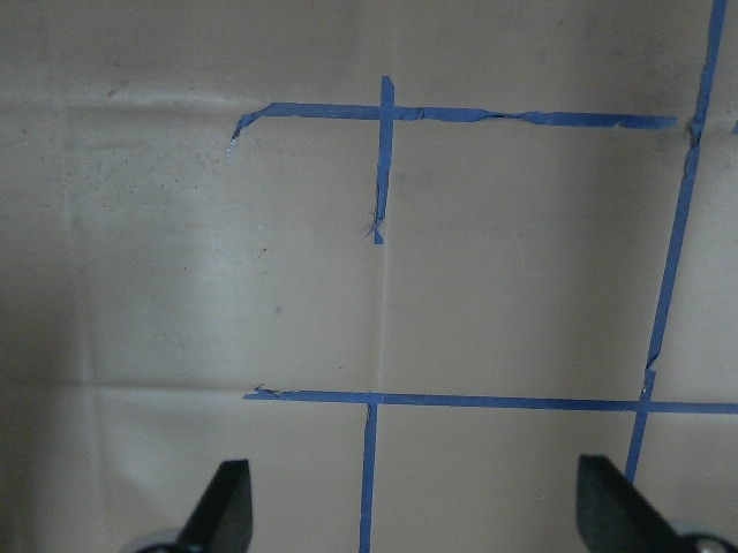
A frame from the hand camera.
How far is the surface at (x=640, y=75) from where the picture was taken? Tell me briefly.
Roughly 398 millimeters from the viewpoint.
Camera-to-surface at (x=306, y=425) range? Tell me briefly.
Maybe 478 millimeters.
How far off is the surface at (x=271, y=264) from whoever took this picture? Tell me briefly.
Looks like 437 millimeters.
